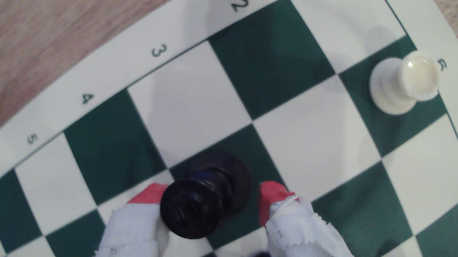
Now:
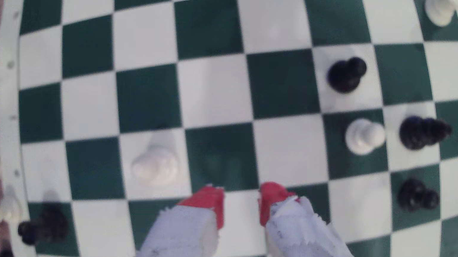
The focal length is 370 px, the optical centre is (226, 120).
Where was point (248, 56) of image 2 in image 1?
out of view
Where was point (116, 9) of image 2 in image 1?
[5, 253]
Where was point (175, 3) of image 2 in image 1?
[46, 240]
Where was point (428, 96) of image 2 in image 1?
[404, 235]
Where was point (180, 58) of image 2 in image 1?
out of view
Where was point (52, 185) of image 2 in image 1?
out of view
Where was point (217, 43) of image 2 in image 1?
out of view
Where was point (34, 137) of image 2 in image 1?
out of view
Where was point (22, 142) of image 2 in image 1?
out of view
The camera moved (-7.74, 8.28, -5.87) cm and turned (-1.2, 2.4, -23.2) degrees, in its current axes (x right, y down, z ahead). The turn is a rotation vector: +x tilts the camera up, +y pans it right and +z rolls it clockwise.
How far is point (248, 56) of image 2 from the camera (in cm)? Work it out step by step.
Match in image 1: out of view, so can't triangulate
Depth ≈ 19.7 cm
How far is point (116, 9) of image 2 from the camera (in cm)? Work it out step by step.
Match in image 1: (5, 253)
Lens distortion: too large to triangulate
Depth ≈ 20.4 cm
